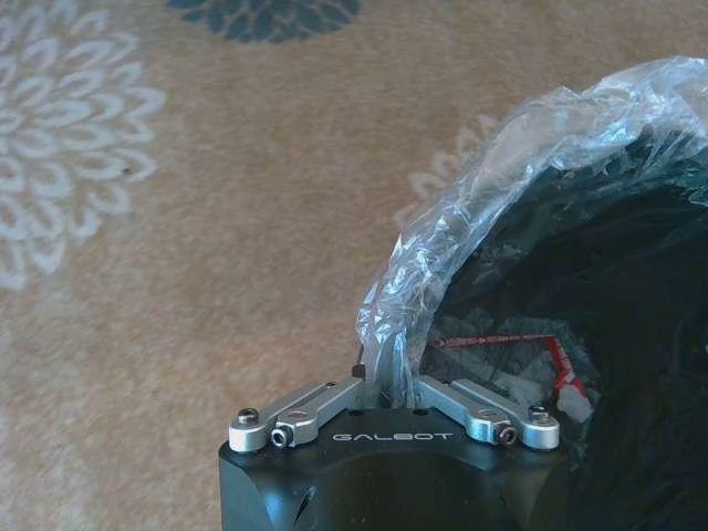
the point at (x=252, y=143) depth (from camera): 556 mm
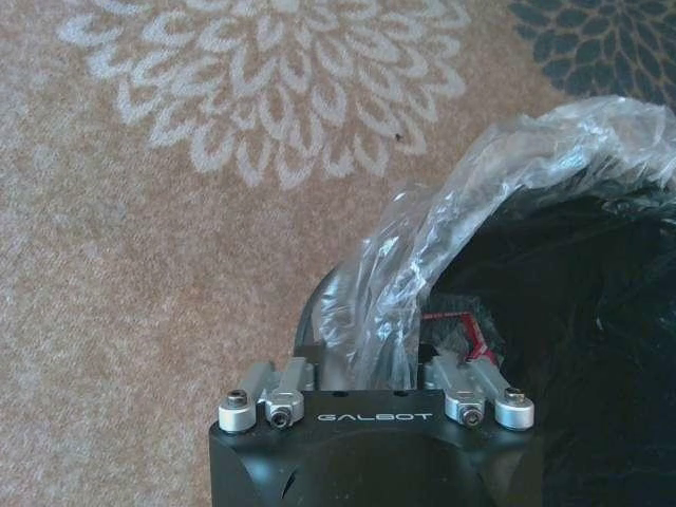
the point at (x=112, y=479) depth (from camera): 354 mm
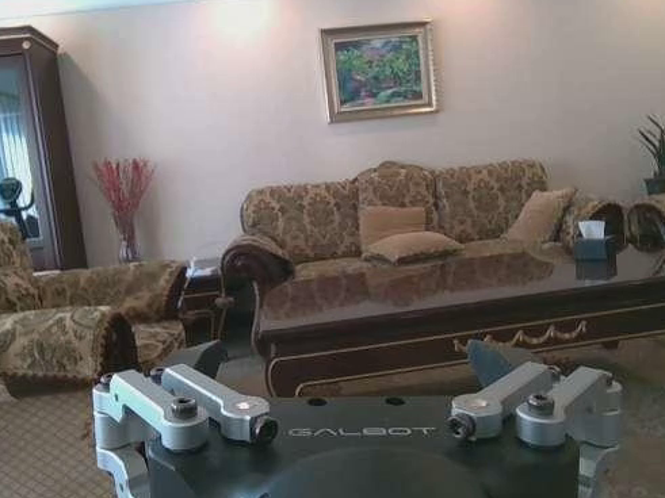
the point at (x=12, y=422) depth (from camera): 1464 mm
